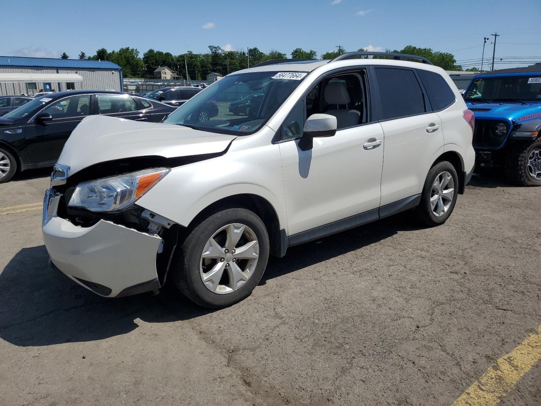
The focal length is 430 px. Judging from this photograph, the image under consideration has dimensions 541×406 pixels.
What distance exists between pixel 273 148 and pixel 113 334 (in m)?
1.83

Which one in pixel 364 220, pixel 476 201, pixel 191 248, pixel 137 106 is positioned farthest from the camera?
pixel 137 106

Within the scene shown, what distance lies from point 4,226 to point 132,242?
3.47 metres

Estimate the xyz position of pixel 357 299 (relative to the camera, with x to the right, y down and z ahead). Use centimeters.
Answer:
(72, 79, 352)

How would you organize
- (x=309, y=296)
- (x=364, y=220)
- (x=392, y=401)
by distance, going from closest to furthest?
(x=392, y=401), (x=309, y=296), (x=364, y=220)

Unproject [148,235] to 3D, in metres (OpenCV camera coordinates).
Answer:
(-0.80, 0.22, 2.80)

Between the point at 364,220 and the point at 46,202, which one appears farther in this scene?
the point at 364,220

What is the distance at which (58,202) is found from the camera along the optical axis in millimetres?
3068

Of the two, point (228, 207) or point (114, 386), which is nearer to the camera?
point (114, 386)

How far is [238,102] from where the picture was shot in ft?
13.4

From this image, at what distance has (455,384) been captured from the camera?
2521mm

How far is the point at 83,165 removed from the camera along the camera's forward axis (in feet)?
9.62

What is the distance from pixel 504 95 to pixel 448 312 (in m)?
6.57

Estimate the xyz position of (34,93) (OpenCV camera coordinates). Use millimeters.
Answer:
(-22480, -10386, 40562)

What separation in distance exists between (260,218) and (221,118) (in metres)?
1.06

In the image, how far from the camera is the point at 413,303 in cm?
347

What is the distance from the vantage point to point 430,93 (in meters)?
4.92

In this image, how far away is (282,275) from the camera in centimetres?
398

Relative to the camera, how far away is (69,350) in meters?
2.83

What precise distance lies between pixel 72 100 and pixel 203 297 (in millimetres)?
7000

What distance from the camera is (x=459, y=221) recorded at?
5578mm

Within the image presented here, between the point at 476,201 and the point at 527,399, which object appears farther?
the point at 476,201

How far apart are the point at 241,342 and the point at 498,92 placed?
25.6ft
